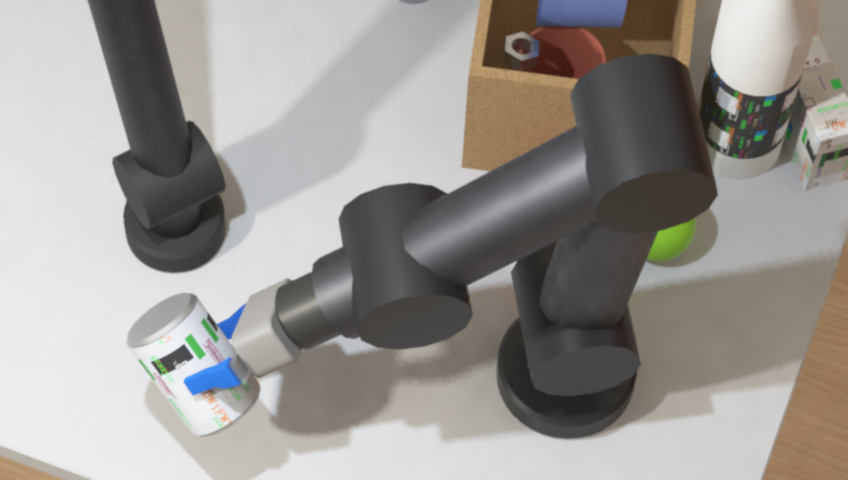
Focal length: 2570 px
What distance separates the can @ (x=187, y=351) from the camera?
around 2.22 metres
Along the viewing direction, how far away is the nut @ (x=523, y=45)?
around 2.46 metres
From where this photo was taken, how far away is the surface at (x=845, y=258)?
around 3.54 metres
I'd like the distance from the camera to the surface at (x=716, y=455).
around 2.37 metres
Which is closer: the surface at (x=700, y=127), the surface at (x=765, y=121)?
the surface at (x=700, y=127)
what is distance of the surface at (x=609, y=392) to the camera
around 2.36 metres
